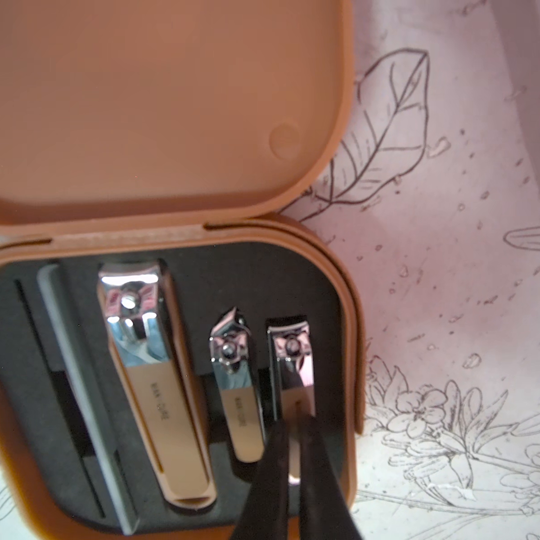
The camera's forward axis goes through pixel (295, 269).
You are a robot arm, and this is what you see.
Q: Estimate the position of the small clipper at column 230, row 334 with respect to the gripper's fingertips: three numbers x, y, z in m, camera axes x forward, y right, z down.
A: [-0.011, -0.018, -0.032]
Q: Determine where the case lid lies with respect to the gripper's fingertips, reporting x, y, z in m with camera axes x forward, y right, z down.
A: [-0.024, -0.057, -0.083]
